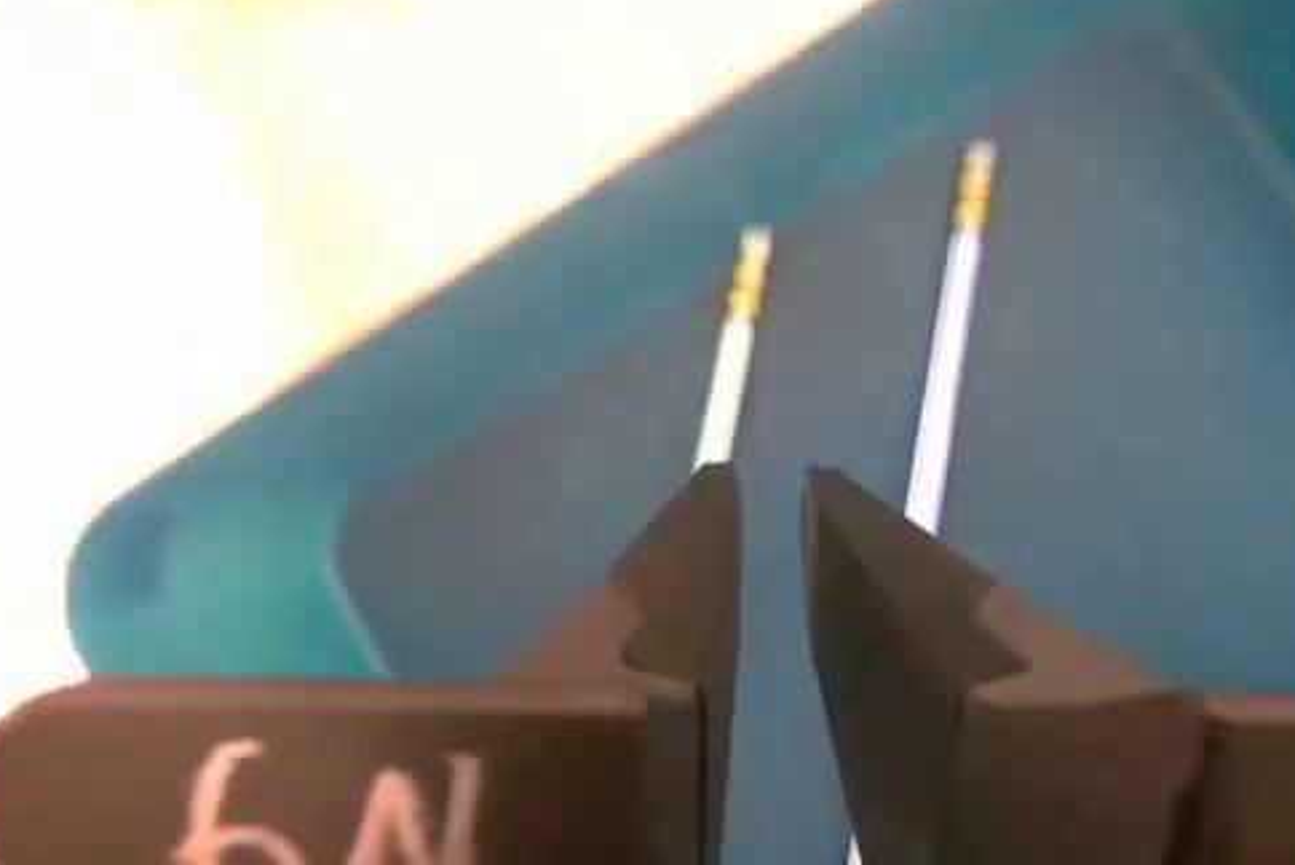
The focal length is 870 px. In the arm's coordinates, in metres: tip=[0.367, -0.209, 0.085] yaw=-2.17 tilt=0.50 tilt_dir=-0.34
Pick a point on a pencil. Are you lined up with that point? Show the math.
Pencil: at (723, 411)
Where the gripper would land: (791, 508)
Offset right in the image ≈ -0.015 m
Offset up in the image ≈ 0.022 m
Image right, in the arm's axes = (cos(yaw), sin(yaw)) = (cos(-2.17), sin(-2.17)) = (-0.564, -0.826)
Image up, in the arm's axes = (-sin(yaw), cos(yaw)) = (0.826, -0.564)
Move = offset right × image right + offset up × image up = -0.015 × (-0.564, -0.826) + 0.022 × (0.826, -0.564) = (0.027, 0.000) m
Goal = tip + move = (0.367, -0.209) + (0.027, 0.000) = (0.394, -0.209) m
Distance to move = √(0.027² + 0.000²) = 0.027 m
Lined up (within 0.02 m)? 0.027 ≥ 0.02, so no
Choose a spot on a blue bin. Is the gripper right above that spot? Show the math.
Blue bin: at (1245, 488)
Where the gripper would land: (791, 508)
Offset right in the image ≈ 0.098 m
Offset up in the image ≈ 0.005 m
Image right, in the arm's axes = (cos(yaw), sin(yaw)) = (cos(-2.17), sin(-2.17)) = (-0.564, -0.826)
Image up, in the arm's axes = (-sin(yaw), cos(yaw)) = (0.826, -0.564)
Move = offset right × image right + offset up × image up = 0.098 × (-0.564, -0.826) + 0.005 × (0.826, -0.564) = (-0.051, -0.084) m
Goal = tip + move = (0.367, -0.209) + (-0.051, -0.084) = (0.316, -0.293) m
Distance to move = √((-0.051)² + (-0.084)²) = 0.098 m
Lined up (within 0.02 m)? 0.098 ≥ 0.02, so no
